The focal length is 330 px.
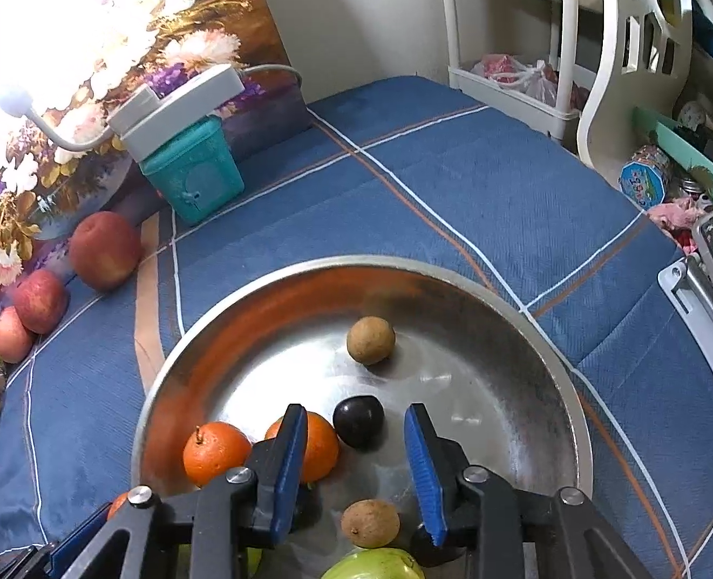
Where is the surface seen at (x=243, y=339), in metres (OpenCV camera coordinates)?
(-0.069, 0.030, 0.191)

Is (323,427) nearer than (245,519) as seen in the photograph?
No

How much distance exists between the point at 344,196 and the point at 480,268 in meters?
0.13

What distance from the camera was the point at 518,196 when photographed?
24.5 cm

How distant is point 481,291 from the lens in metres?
0.16

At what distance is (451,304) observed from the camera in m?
0.17

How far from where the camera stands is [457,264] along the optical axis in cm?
21.3

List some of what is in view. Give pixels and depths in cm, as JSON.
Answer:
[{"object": "dark plum", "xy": [359, 421], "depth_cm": 14.7}]

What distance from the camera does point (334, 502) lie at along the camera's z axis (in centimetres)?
14.4

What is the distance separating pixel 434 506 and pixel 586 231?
0.24 meters

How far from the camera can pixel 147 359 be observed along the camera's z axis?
0.680ft

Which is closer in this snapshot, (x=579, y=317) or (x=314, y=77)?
(x=579, y=317)

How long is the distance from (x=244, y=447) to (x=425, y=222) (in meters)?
0.19

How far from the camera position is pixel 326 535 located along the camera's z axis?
0.440 feet

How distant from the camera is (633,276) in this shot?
18.6 cm

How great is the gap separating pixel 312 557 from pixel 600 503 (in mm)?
158

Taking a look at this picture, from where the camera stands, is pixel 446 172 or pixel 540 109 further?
pixel 540 109

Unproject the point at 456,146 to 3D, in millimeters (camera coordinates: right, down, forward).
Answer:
(98, -144, 297)
